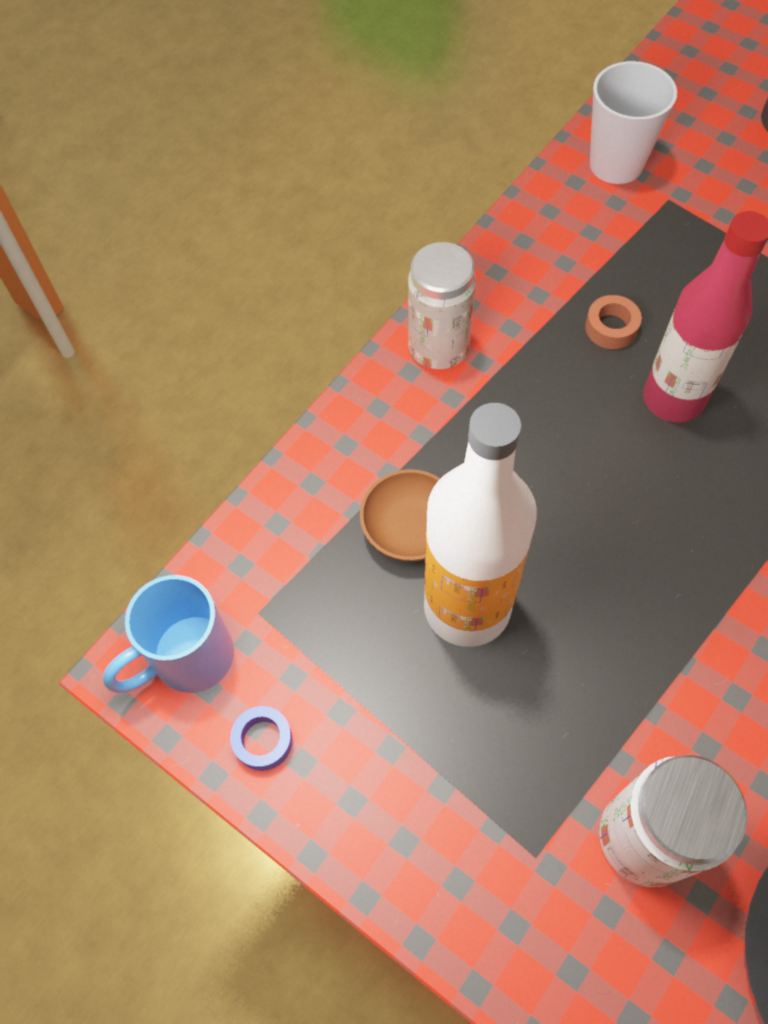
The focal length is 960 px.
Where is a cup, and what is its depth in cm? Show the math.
Location: (623, 134)
Endpoints: (593, 106), (657, 136)
Size in pixels = sqrt((657 - 593)^2 + (136 - 106)^2) = 71 px
Actual size: about 7.4 cm
Depth = focal length * actual size / size in pixels = 960 * 7.4 / 71 = 100.1 cm
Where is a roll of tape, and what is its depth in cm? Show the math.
Location: (247, 724)
Endpoints: (244, 712), (279, 764)
Size in pixels = sqrt((279 - 244)^2 + (764 - 712)^2) = 63 px
Actual size: about 5.1 cm
Depth = focal length * actual size / size in pixels = 960 * 5.1 / 63 = 77.7 cm
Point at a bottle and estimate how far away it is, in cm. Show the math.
Location: (478, 534)
Endpoints: (427, 522), (534, 527)
Size in pixels = sqrt((534 - 427)^2 + (527 - 522)^2) = 107 px
Actual size: about 7.3 cm
Depth = focal length * actual size / size in pixels = 960 * 7.3 / 107 = 65.5 cm
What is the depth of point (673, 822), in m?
0.614
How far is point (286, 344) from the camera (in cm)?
206.9
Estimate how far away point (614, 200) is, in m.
1.037
